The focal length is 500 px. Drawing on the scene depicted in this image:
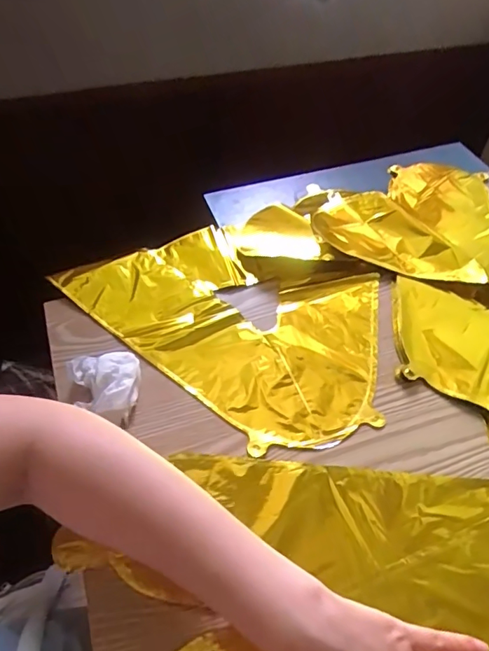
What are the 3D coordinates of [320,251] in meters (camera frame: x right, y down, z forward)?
(0.087, -0.085, 0.567)

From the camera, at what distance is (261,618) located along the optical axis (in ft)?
0.91

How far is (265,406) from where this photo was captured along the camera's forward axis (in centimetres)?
44.0

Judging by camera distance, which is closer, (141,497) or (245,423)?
(141,497)

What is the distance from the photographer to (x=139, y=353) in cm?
47.2

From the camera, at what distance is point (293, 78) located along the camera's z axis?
861 mm

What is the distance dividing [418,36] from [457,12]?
0.278ft

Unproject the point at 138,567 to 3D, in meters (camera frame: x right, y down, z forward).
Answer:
(-0.076, 0.172, 0.353)

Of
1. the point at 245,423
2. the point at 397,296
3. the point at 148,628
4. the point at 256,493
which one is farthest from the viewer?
the point at 397,296

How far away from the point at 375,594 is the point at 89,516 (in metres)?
0.20

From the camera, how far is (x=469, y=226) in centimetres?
59.4

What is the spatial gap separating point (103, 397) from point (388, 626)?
0.27m

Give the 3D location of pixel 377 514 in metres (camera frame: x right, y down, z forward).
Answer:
(0.102, 0.145, 0.380)

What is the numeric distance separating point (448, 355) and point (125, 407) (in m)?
0.30

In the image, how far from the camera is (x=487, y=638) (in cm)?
32.6

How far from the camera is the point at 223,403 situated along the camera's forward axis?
17.32 inches

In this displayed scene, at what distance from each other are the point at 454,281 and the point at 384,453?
0.22 metres

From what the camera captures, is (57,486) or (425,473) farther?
(425,473)

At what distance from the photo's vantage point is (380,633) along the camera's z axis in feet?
0.98

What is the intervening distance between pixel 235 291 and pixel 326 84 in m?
0.57

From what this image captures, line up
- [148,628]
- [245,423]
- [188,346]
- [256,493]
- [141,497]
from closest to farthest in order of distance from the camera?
[141,497] → [148,628] → [256,493] → [245,423] → [188,346]

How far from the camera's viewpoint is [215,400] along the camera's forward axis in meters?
0.44

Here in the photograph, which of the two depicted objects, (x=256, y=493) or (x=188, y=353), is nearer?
(x=256, y=493)
